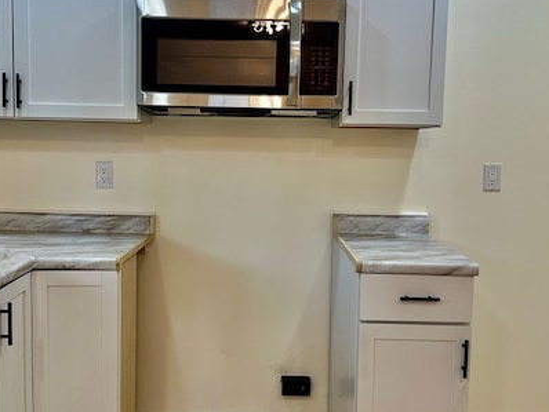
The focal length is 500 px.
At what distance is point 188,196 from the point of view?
2.20 metres

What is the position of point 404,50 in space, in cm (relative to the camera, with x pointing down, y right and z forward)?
(-59, 49, 192)

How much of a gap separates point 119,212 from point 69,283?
0.58 meters

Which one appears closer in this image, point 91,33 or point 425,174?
point 91,33

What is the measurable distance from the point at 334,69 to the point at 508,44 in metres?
0.88

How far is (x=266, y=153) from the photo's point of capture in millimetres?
2200

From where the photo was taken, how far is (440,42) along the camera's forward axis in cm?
192

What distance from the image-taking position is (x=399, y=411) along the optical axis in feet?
5.77

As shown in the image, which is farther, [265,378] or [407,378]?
[265,378]

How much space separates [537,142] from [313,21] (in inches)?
45.2

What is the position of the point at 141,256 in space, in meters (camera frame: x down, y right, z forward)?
(0.23, -0.59, 2.21)

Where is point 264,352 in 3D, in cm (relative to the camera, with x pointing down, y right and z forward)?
(66, -5, 229)

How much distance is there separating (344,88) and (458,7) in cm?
72

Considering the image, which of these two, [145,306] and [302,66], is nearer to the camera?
[302,66]

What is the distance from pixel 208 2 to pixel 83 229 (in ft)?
3.60

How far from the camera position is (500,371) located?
2.33m

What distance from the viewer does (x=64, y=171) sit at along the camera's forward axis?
2.16 metres

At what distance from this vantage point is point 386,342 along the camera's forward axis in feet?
5.69

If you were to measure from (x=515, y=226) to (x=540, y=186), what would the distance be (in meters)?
0.20

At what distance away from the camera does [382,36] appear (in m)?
1.91

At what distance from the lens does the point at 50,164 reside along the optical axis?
7.07 feet
